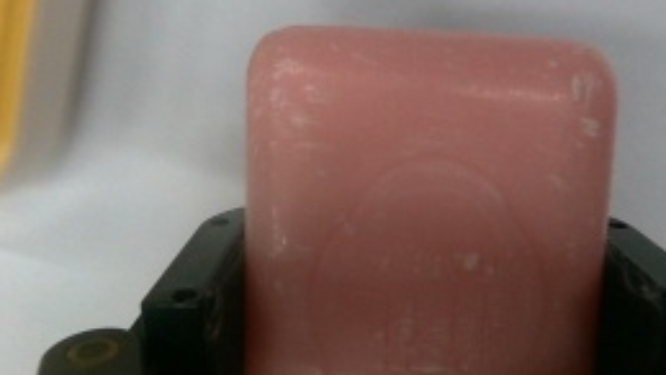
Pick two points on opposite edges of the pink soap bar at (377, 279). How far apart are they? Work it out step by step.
True size: about 4.5 cm
Edges: (247, 279), (596, 281)
Apparent size = sqrt((596 - 247)^2 + (281 - 279)^2) = 349 px
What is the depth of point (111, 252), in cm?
14.6
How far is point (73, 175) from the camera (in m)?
0.143
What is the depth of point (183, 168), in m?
0.142
